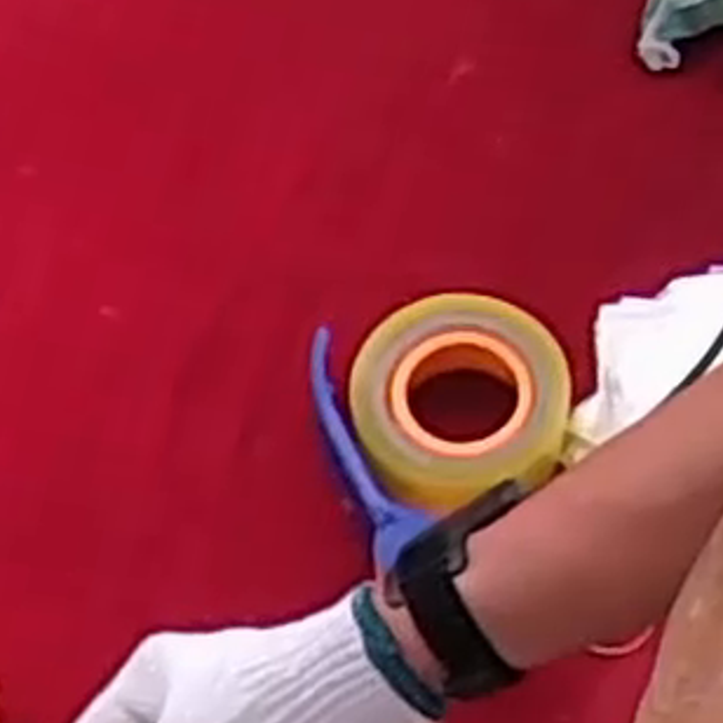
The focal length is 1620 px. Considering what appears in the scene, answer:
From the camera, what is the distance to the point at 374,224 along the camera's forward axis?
35.89 inches

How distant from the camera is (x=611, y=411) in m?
0.796

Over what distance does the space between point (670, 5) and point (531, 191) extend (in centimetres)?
13.7

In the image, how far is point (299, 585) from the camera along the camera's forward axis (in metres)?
0.842

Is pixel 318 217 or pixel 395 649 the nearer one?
pixel 395 649

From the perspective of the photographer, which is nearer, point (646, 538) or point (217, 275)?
point (646, 538)

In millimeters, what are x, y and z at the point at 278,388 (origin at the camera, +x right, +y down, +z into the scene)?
(-45, 14, 888)

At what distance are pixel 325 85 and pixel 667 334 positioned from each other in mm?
273

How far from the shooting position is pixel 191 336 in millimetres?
903

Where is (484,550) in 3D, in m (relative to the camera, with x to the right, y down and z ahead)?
(0.046, 0.070, 0.607)

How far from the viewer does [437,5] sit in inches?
41.30

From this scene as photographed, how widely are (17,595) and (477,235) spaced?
0.310m

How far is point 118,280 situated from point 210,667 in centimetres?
33.0

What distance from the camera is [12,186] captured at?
94.4 cm

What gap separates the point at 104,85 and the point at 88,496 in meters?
0.254

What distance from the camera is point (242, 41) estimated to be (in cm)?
102.9

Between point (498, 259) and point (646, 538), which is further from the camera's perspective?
point (498, 259)

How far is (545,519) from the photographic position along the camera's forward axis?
59.7cm

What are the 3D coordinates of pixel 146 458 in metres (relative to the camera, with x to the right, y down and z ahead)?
(-0.112, 0.051, 0.869)

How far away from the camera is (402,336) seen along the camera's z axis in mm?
825

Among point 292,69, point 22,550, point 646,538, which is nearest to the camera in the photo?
point 646,538

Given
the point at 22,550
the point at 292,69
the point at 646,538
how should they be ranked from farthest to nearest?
the point at 292,69 > the point at 22,550 > the point at 646,538

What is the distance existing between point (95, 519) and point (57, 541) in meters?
0.021
